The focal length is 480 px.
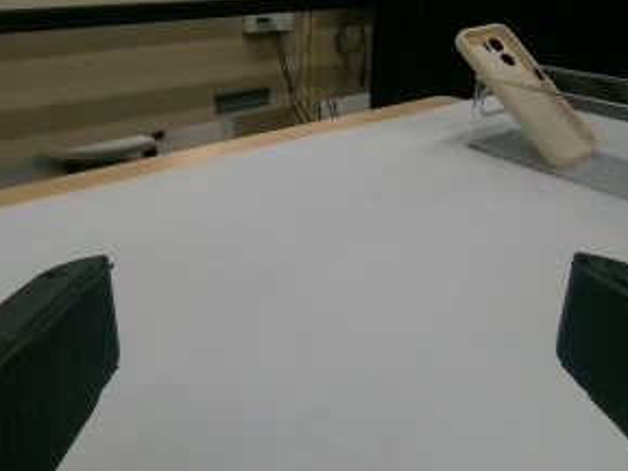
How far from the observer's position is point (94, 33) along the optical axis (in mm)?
1266

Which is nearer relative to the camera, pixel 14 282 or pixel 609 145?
pixel 14 282

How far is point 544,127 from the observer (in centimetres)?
46.8

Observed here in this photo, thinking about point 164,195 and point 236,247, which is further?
point 164,195

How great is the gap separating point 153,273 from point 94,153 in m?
1.810

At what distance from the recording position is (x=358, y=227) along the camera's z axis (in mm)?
353

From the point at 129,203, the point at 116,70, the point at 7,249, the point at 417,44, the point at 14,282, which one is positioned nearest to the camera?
the point at 14,282

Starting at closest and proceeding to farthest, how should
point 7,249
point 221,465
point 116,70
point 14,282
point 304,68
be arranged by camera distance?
1. point 221,465
2. point 14,282
3. point 7,249
4. point 116,70
5. point 304,68

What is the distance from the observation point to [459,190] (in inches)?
16.33

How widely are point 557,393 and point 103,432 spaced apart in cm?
20.0

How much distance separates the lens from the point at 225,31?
58.45 inches

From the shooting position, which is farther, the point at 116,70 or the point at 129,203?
the point at 116,70

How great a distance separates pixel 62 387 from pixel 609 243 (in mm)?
363

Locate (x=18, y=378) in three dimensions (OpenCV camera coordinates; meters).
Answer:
(-0.040, 0.019, 0.060)

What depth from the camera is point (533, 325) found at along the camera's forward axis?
0.260 m

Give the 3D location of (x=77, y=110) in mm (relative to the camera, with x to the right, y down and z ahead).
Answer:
(-684, -362, 1330)

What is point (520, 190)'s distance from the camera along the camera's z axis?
416 millimetres

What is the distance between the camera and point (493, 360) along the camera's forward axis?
236 millimetres

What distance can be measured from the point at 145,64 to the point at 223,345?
53.40 inches

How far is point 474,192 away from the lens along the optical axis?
16.22 inches

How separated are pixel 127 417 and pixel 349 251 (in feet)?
0.578

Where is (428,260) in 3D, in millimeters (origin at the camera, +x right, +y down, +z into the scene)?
(75, 17, 316)

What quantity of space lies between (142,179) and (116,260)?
138mm
